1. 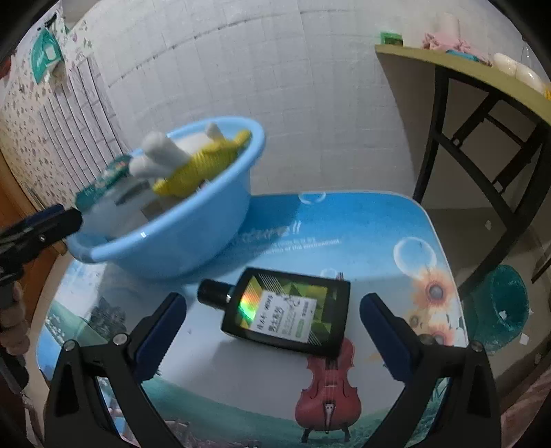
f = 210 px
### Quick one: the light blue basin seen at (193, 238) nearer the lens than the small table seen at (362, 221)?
yes

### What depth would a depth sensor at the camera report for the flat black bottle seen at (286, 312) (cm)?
14.1

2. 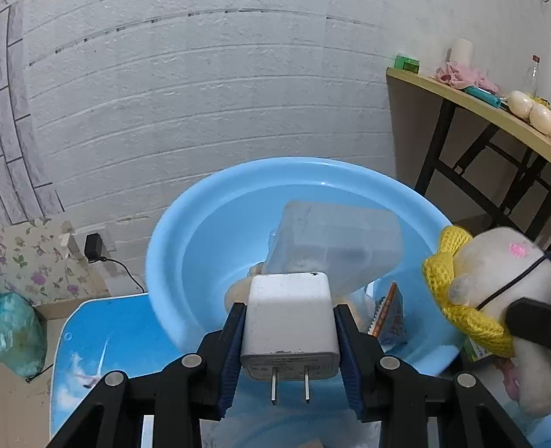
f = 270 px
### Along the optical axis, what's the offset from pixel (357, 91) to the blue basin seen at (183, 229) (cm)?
-39.7

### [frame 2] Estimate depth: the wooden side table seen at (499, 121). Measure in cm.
32.4

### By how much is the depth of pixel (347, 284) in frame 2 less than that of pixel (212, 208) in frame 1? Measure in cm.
2.1

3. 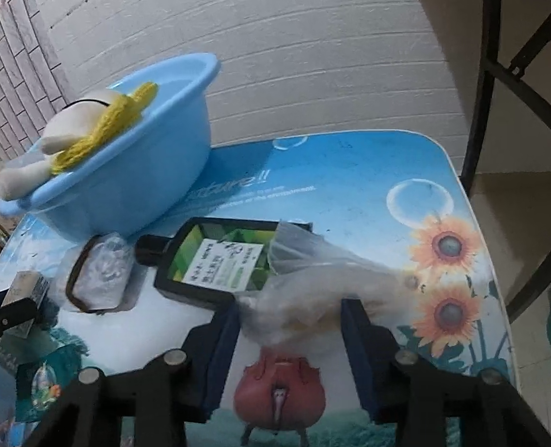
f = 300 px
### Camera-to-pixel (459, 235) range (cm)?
16.4

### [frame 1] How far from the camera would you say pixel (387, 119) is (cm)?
53.2

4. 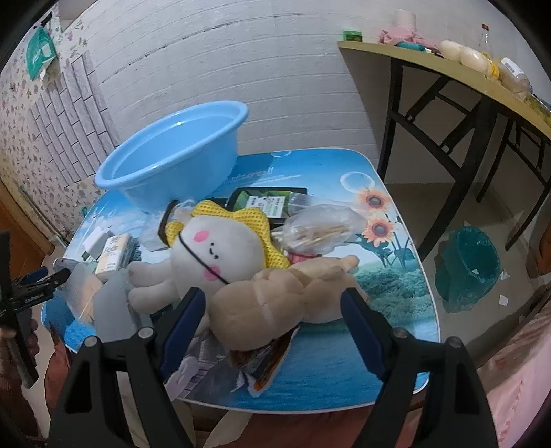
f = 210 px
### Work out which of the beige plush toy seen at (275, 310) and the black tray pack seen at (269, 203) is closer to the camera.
beige plush toy

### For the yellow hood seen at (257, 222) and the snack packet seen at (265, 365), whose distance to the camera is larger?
yellow hood

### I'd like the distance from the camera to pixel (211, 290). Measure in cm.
14.2

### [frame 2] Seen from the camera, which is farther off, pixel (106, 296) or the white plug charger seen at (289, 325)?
pixel (106, 296)

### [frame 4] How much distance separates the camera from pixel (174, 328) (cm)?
7.2

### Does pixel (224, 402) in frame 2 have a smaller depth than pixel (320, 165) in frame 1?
yes

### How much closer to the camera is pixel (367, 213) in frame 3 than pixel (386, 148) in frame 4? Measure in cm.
46.2

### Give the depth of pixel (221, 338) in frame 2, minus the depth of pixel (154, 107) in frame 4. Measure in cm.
-51.3

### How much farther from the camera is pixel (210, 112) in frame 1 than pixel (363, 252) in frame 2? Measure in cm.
45.1

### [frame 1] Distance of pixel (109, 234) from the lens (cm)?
16.6

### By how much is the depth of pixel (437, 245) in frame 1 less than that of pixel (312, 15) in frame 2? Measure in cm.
28.4

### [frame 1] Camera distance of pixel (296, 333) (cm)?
12.8

